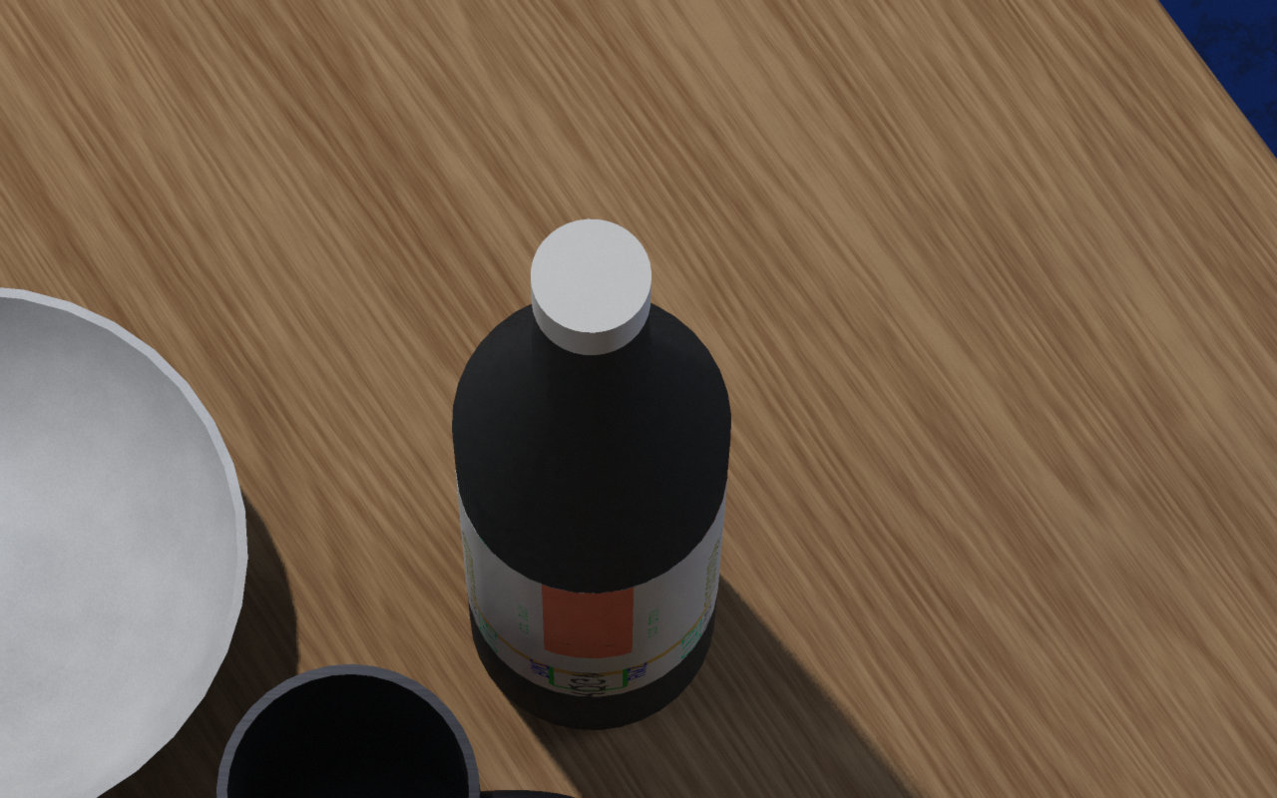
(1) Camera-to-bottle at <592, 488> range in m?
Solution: 1.23 m
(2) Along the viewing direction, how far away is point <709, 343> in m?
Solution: 1.46 m
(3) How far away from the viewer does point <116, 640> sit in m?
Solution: 1.43 m
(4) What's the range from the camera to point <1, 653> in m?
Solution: 1.43 m
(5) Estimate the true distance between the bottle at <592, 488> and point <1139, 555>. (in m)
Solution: 0.28 m
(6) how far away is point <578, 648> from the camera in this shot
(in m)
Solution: 1.34 m
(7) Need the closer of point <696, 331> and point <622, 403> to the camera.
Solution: point <622, 403>
